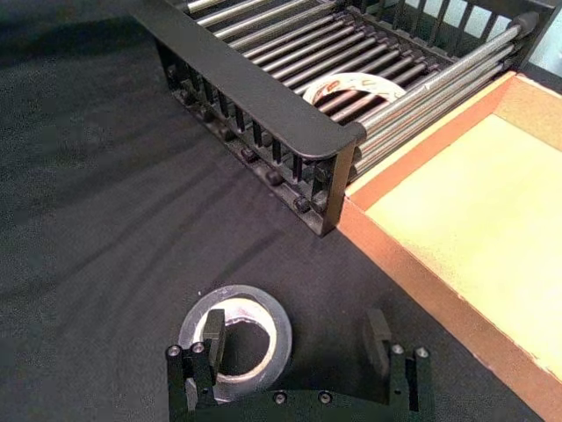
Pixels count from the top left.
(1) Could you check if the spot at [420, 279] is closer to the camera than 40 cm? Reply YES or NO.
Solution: YES
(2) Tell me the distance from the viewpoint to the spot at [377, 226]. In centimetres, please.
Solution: 20.4
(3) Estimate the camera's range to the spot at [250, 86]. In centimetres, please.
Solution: 19.8
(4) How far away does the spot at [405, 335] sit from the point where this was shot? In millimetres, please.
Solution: 201
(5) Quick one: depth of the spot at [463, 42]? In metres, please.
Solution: 0.327
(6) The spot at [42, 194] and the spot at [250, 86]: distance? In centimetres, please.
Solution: 19.3
